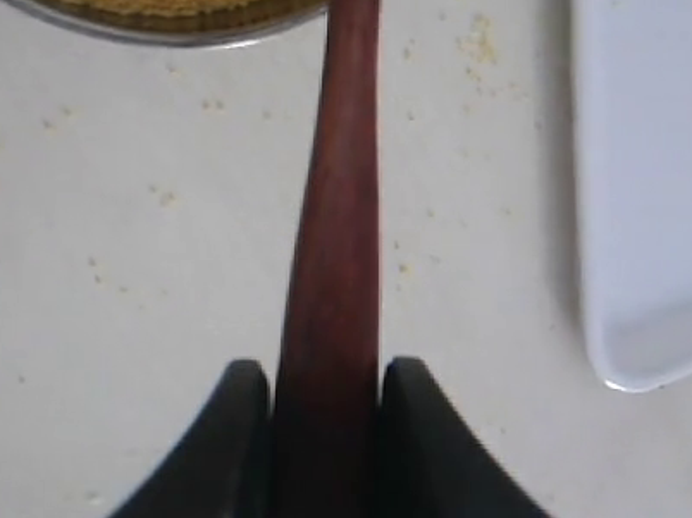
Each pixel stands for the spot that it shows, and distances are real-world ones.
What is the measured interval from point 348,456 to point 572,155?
8.49 inches

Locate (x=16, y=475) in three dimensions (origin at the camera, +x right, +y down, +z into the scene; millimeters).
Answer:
(-93, 61, 244)

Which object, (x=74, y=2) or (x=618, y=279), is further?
(x=618, y=279)

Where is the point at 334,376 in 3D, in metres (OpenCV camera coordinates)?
(-0.001, 0.014, 0.105)

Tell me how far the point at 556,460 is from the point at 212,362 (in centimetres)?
15.1

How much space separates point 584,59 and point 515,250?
0.069m

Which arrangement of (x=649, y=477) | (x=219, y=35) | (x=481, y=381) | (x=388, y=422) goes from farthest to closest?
1. (x=649, y=477)
2. (x=481, y=381)
3. (x=219, y=35)
4. (x=388, y=422)

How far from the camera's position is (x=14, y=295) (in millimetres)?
228

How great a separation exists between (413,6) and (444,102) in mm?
33

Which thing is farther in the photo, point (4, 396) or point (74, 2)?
point (4, 396)

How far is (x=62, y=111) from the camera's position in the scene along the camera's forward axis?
21.9cm

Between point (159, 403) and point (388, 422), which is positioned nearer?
point (388, 422)

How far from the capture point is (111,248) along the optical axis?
0.235 meters

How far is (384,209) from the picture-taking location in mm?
270

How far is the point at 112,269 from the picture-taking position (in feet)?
0.780

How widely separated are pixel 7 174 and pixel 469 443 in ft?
0.538

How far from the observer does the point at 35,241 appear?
8.90 inches

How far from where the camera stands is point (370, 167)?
0.110 meters

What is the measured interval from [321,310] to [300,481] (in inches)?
0.80

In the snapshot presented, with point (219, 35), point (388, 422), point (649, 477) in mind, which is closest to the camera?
point (388, 422)

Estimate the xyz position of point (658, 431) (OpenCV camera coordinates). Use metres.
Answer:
(0.127, 0.070, 0.358)

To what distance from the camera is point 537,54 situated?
0.911ft

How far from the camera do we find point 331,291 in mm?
106
